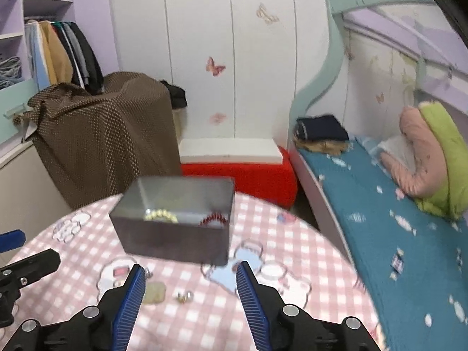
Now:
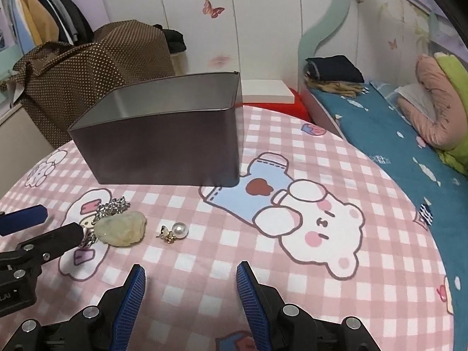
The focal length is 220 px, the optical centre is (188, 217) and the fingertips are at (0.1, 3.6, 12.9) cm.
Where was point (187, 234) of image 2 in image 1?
[193, 298]
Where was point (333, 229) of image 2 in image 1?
[287, 296]
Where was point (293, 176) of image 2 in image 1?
[265, 260]
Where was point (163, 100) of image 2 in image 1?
[175, 193]
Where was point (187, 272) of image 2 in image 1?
[193, 321]
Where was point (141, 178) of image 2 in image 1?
[159, 254]
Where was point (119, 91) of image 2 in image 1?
[142, 181]
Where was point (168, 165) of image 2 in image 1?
[181, 251]
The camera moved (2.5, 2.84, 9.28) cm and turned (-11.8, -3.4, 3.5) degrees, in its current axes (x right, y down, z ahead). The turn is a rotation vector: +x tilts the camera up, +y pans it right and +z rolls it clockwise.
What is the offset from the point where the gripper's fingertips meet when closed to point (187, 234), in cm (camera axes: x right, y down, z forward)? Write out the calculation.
Same point in image 1: (193, 298)
Lens distortion: small
Without the rotation = (193, 298) rotated by (11.8, 3.4, -3.5) degrees = (209, 249)
Disparity in x = 209 − 187 = 22 px
Pixels from centre = 209 − 188 = 21 px
Depth = (focal length × move right − pixels from centre × move ahead) / disparity = (220 × 2.5 − 21 × 9.28) / 22 = (550 − 194.88) / 22 = 355.12 / 22 = 16.1 cm
Right of the camera = (x − centre x) × depth / focal length = (187 − 188) × 16.1 / 220 = -0.1 cm
Down from the camera = (y − centre y) × depth / focal length = (234 − 217) × 16.1 / 220 = 1.2 cm
From the fingertips = (right, down, depth) − fingertips = (-0.1, 1.2, 16.1) − (0.1, 3.6, 12.9) = (-0.2, -2.4, 3.2) cm
Between the fingers? no
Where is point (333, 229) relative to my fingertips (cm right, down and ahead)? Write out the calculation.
Same point in image 1: (287, 296)
Lens distortion: too large to triangulate
Depth ≈ 13.4 cm
Right of the camera ≈ 10.5 cm
Down from the camera ≈ 0.9 cm
From the fingertips = (right, down, depth) − fingertips = (10.5, 0.9, 13.4) − (0.1, 3.6, 12.9) = (10.4, -2.7, 0.5) cm
Between the fingers? no
